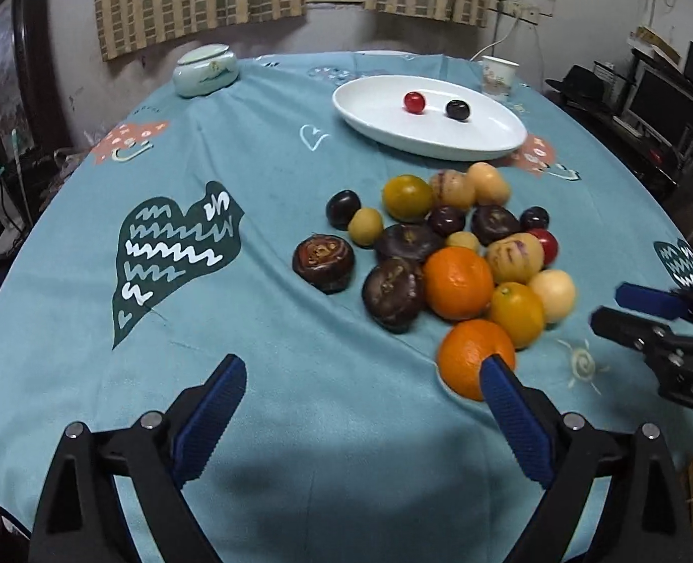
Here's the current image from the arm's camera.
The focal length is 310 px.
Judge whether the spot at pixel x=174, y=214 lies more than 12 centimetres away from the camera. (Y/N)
Y
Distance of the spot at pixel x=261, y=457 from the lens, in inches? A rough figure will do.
Roughly 5 inches.
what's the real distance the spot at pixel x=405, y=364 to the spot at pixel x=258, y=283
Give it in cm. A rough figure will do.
About 11 centimetres apart.
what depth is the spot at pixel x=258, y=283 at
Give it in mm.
Roughly 206 millimetres.
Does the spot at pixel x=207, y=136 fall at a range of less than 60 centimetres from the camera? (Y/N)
Y
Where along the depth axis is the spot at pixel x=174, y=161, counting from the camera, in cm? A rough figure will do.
Its depth is about 31 centimetres.
